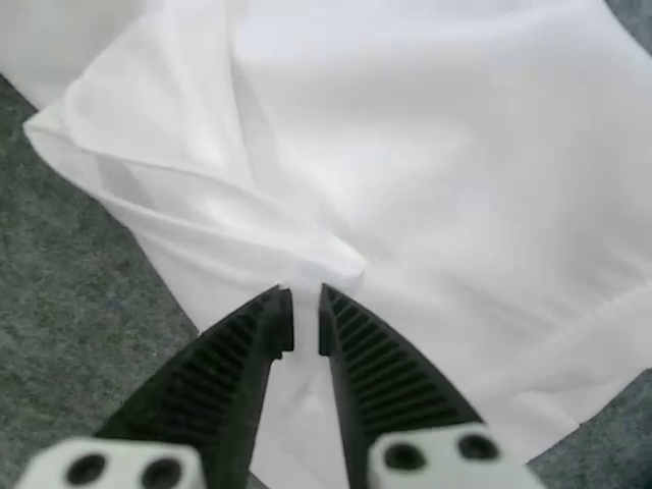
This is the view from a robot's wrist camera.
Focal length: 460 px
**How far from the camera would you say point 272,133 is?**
Around 142 millimetres.

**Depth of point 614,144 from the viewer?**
Around 144 millimetres.

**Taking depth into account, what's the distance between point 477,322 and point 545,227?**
Around 38 millimetres.

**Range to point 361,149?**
Around 143 millimetres.

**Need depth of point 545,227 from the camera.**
Around 152 millimetres.

